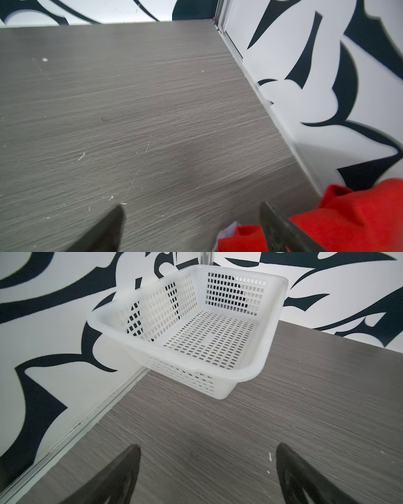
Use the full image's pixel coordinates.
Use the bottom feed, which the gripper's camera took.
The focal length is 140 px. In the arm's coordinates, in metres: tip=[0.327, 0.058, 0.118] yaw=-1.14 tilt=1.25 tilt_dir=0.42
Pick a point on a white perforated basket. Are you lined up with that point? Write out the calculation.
White perforated basket: at (251, 373)
Spot straight below the gripper: (200, 485)
Error right in the image ~ 0.047 m
Error up in the image ~ 0.070 m
Image right, in the arm's axes = (cos(yaw), sin(yaw)) = (cos(-1.14), sin(-1.14)) = (0.418, -0.909)
Image up, in the arm's axes = (-sin(yaw), cos(yaw)) = (0.909, 0.418)
Move = error right * image right + error up * image up = 0.047 * (0.418, -0.909) + 0.070 * (0.909, 0.418) = (0.083, -0.013) m
Target = tip + move = (0.327, 0.058) + (0.083, -0.013) = (0.410, 0.045) m
Length of the move = sqrt(0.083**2 + (-0.013)**2) = 0.084 m
Lined up (within 0.02 m)? 0.084 >= 0.02, so no
